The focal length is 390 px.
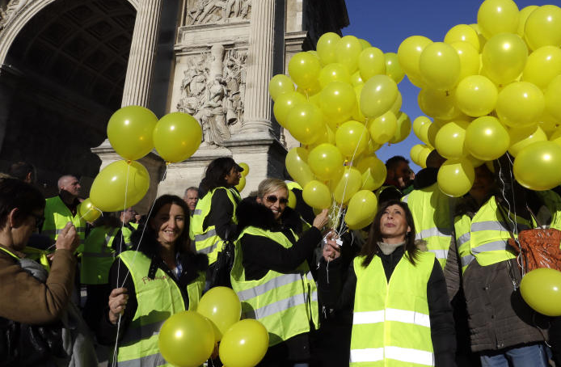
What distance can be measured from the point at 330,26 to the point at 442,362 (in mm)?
15425

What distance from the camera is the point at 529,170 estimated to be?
2.15m

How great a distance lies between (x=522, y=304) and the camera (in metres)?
2.27

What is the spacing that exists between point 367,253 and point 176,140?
4.65 ft

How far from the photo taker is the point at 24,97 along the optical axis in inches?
548

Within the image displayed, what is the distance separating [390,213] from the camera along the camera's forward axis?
2.46 m

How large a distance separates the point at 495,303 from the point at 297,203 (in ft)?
7.30

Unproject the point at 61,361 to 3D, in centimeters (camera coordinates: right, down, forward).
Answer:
(-108, 87, 197)

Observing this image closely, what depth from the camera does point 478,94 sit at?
237 cm

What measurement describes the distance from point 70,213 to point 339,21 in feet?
52.9

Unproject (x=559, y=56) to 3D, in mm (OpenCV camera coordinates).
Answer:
(1706, -773, 2330)

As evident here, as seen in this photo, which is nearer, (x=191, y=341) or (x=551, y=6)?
(x=191, y=341)

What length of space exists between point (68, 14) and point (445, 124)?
1493 cm

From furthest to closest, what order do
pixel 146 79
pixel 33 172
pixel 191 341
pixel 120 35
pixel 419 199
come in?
pixel 120 35, pixel 146 79, pixel 33 172, pixel 419 199, pixel 191 341

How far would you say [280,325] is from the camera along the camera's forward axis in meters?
2.58

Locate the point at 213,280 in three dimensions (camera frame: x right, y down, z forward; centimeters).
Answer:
(-54, 79, 323)

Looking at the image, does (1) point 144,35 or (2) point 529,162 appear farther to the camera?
(1) point 144,35

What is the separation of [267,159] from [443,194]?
583cm

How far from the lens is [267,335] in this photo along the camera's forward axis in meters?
2.10

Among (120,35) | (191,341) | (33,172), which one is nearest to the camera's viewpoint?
(191,341)

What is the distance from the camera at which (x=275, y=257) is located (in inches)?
99.2

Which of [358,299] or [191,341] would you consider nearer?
[191,341]

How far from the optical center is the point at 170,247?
8.00ft
